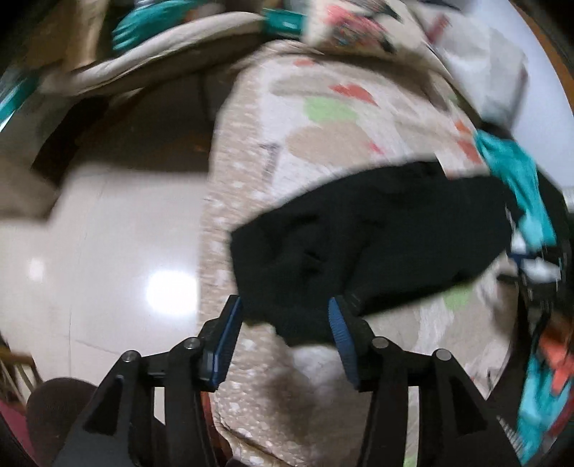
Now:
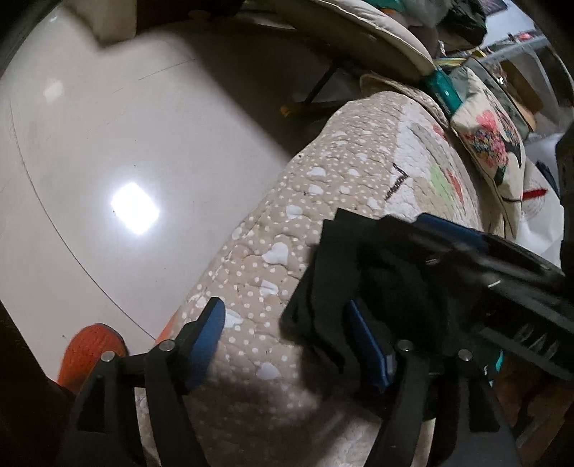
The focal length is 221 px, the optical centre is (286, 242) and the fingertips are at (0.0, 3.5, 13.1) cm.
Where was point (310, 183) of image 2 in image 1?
[215, 218]
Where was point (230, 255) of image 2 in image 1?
[203, 295]
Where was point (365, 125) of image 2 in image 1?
[231, 131]
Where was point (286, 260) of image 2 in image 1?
[229, 278]
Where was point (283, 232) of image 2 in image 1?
[217, 263]
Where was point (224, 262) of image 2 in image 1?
[202, 301]
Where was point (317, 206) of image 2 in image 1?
[225, 231]
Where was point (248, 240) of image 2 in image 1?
[205, 280]
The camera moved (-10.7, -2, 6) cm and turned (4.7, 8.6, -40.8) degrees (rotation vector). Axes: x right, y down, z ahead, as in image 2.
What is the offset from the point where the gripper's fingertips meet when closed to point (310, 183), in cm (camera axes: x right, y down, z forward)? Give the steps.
Same point in image 1: (215, 218)
Lens distortion: small
With the camera's turn undone = (215, 218) rotated by (-4.7, -8.6, 40.8) degrees = (209, 180)
Disparity in x = 209 - 310 = -101 px
Pixels from centre = 209 - 286 = -77 px
Depth = (focal length * move right - pixels from centre * move ahead) / disparity = (221 * (-10.7) - (-77) * 6) / (-101) = (-2364.7 - (-462)) / (-101) = -1902.7 / (-101) = 18.8 cm
Right of the camera ≈ 2.1 cm
Down from the camera ≈ -5.2 cm
Offset = (right, down, depth) - fingertips = (2.1, -5.2, 18.8) - (0.0, 3.5, 13.1) = (2.1, -8.7, 5.7) cm
Would closing now pinch that exact spot? no
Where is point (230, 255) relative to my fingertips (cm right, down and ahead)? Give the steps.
Same point in image 1: (203, 295)
Lens distortion: too large to triangulate
Depth by eye ≈ 15.1 cm
Right of the camera = (x - centre x) * depth / focal length = (230 - 286) * 15.1 / 221 = -3.8 cm
Down from the camera = (y - centre y) * depth / focal length = (255 - 242) * 15.1 / 221 = 0.9 cm
Offset = (right, down, depth) - fingertips = (-3.8, 0.9, 15.1) - (0.0, 3.5, 13.1) = (-3.8, -2.6, 2.0) cm
Would closing now pinch that exact spot? no
